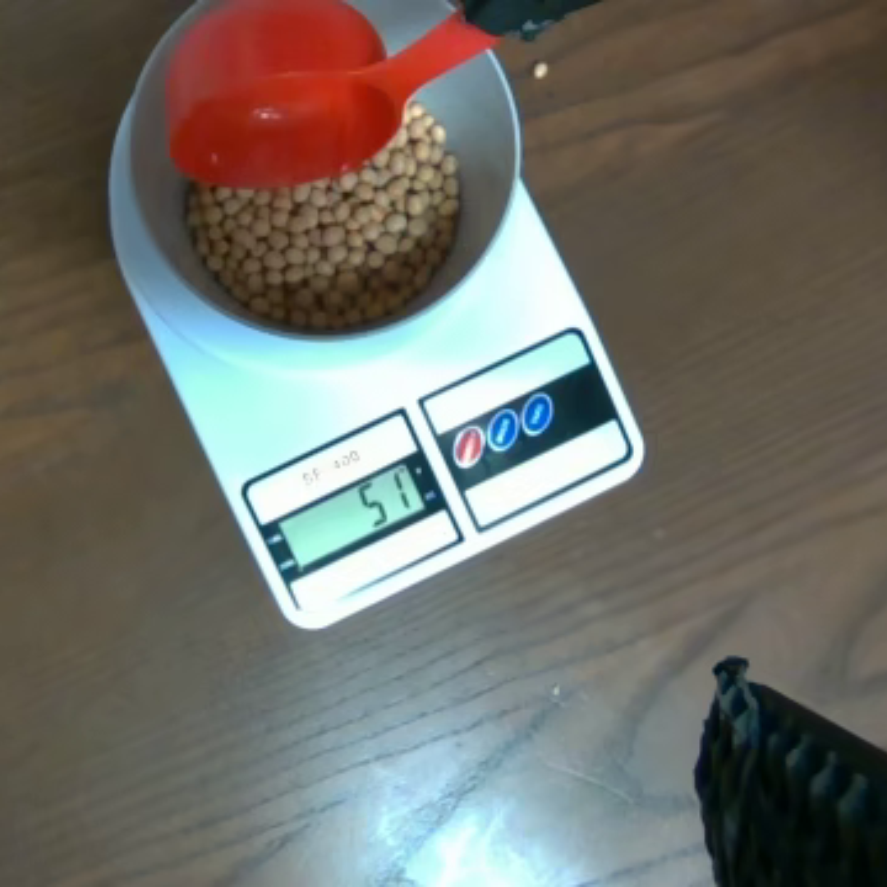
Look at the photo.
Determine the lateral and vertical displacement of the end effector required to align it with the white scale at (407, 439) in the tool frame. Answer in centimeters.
Move the gripper 2.7 centimeters right and 5.7 centimeters down.
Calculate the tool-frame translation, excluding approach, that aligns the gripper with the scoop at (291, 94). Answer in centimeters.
To center the scoop at (291, 94) on the tool axis, the gripper moves 1.0 centimeters left and 6.3 centimeters up.
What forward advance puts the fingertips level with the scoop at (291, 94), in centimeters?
Close to 14.7 centimeters.
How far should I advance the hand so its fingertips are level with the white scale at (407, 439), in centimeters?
About 19.7 centimeters, forward only.
